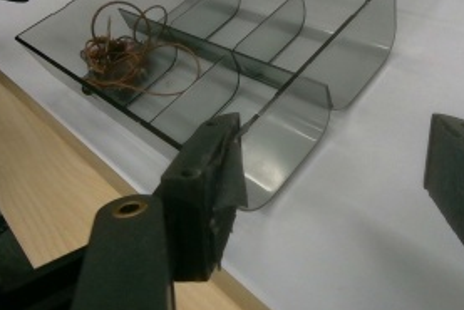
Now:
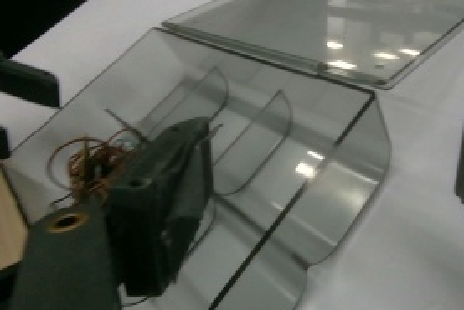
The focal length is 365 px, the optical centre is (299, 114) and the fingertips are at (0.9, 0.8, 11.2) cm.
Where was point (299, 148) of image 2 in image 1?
[309, 42]
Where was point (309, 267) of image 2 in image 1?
[331, 110]
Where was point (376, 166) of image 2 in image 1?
[382, 45]
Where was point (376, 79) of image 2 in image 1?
out of view
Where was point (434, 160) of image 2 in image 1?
[427, 48]
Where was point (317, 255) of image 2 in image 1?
[338, 101]
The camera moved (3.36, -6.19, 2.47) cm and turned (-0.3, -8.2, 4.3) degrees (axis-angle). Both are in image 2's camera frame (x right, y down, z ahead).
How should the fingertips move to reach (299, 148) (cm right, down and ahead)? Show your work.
Same point in image 1: (309, 42)
Lens distortion: small
Corrected for the turn = (309, 42) rotated by (0.3, 8.2, -4.3) degrees = (356, 37)
Disparity in y = 37 − 148 = -111 px
Pixels from centre = 37 − 114 = -77 px
Depth = (focal length × move down − pixels from centre × move ahead) / disparity = (365 × (-6.19) − (-77) × 2.47) / (-111) = (-2259.35 − (-190.19)) / (-111) = -2069.16 / (-111) = 18.6 cm
Right of the camera = (x − centre x) × depth / focal length = (299 − 299) × 18.6 / 365 = 0.0 cm
Down from the camera = (y − centre y) × depth / focal length = (148 − 114) × 18.6 / 365 = 1.7 cm
From the fingertips = (right, down, depth) − fingertips = (0.0, 1.7, 18.6) − (0.9, 0.8, 11.2) = (-0.9, 0.9, 7.4) cm
Would closing now pinch that exact spot? no
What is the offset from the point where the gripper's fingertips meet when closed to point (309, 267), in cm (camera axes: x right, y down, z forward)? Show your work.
Same point in image 1: (331, 110)
Lens distortion: small
Corrected for the turn = (331, 110) rotated by (0.3, 8.2, -4.3) degrees = (384, 104)
Disparity in y = 104 − 267 = -163 px
Pixels from centre = 104 − 114 = -10 px
Depth = (focal length × move down − pixels from centre × move ahead) / disparity = (365 × (-6.19) − (-10) × 2.47) / (-163) = (-2259.35 − (-24.7)) / (-163) = -2234.65 / (-163) = 13.7 cm
Right of the camera = (x − centre x) × depth / focal length = (309 − 299) × 13.7 / 365 = 0.4 cm
Down from the camera = (y − centre y) × depth / focal length = (267 − 114) × 13.7 / 365 = 5.7 cm
From the fingertips = (right, down, depth) − fingertips = (0.4, 5.7, 13.7) − (0.9, 0.8, 11.2) = (-0.5, 4.9, 2.5) cm
Would closing now pinch that exact spot? no
